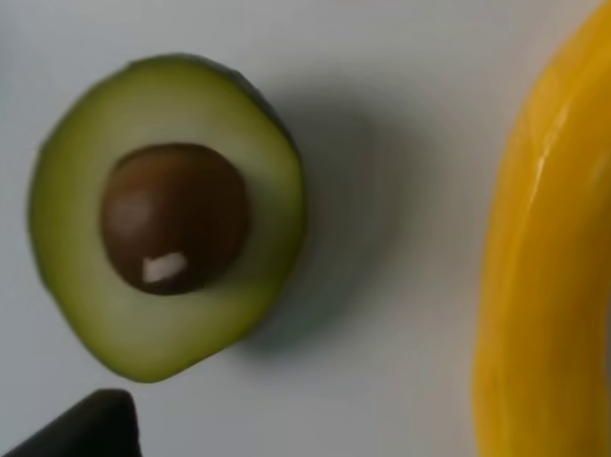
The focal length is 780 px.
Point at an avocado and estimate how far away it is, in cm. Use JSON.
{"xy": [167, 218], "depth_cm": 18.7}
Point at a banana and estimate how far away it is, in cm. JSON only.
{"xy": [553, 291], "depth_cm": 20.6}
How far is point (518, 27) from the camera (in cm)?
22.5
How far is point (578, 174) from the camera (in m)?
0.201
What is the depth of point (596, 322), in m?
0.216
